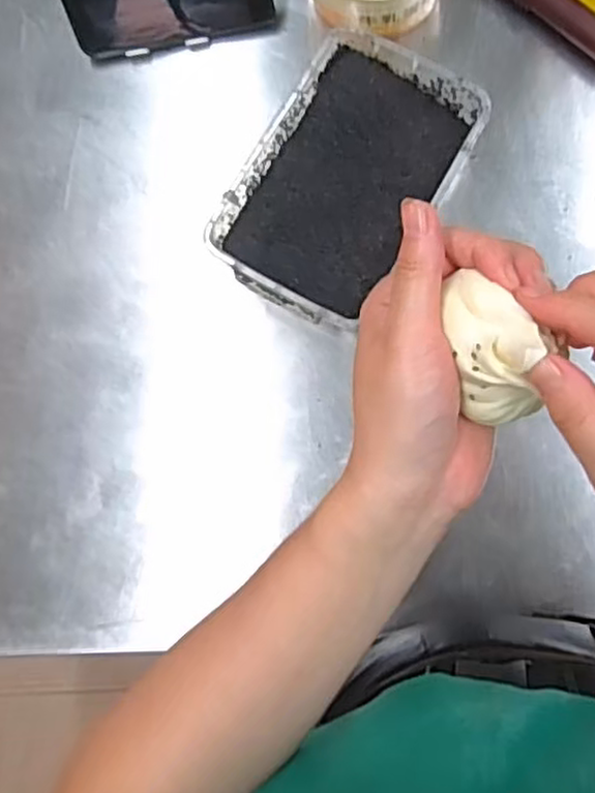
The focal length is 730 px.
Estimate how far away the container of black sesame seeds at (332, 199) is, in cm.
55.8
